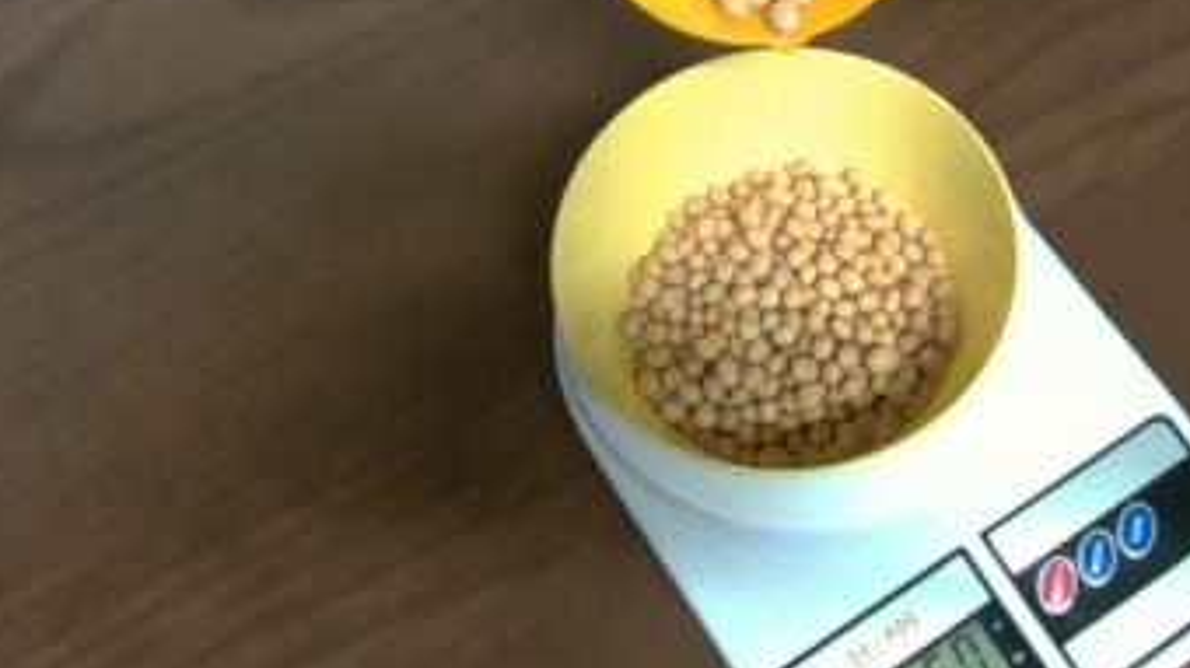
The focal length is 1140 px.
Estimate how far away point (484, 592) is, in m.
0.347
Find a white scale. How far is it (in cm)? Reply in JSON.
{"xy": [943, 638], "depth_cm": 32.0}
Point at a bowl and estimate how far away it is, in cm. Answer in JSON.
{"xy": [764, 110], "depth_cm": 32.3}
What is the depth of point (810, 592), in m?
0.322
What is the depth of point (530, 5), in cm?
41.9
